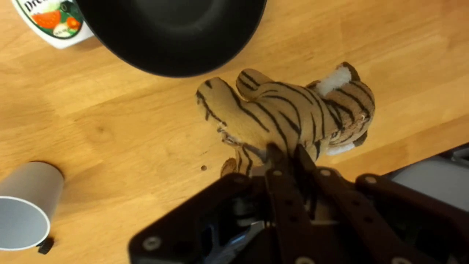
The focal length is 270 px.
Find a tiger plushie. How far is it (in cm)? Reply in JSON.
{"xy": [316, 116], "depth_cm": 17.2}
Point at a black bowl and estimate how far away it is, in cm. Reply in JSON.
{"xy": [176, 37], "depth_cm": 30.7}
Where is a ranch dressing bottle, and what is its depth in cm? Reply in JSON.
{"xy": [52, 17], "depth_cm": 24.5}
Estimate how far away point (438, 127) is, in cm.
47.0
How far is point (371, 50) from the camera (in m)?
0.375
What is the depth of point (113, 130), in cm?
35.0
